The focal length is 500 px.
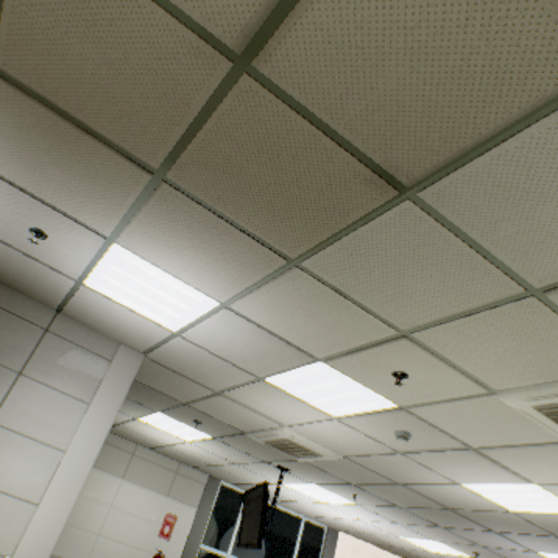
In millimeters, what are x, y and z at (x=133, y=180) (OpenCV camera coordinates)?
(-879, -601, 2987)

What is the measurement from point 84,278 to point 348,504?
22.7ft

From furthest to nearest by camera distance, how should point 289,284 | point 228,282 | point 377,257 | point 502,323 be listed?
point 228,282, point 289,284, point 502,323, point 377,257

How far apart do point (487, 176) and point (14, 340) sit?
15.0ft

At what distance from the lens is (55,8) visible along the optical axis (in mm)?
2133

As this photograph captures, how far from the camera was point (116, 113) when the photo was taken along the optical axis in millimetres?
2557

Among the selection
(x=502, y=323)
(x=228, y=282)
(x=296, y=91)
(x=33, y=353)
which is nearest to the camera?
(x=296, y=91)

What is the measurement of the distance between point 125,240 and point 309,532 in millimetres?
10209

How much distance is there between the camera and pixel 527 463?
499cm

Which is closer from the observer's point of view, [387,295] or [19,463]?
[387,295]

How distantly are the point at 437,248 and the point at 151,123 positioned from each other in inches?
65.3

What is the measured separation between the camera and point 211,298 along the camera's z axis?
13.1 feet

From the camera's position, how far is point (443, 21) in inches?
68.0

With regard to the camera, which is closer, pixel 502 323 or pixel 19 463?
pixel 502 323

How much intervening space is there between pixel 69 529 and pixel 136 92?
9.06 meters

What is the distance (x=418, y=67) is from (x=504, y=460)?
4.50 m

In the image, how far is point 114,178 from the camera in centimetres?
303

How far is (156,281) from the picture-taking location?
4000mm

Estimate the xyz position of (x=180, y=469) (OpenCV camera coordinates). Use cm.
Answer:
(-205, 392, 1043)

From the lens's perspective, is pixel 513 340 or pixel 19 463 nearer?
pixel 513 340

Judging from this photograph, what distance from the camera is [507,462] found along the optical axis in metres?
5.11

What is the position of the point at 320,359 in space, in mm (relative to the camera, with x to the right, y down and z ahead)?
(359, 692, 4374)

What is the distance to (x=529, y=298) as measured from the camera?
2862 mm
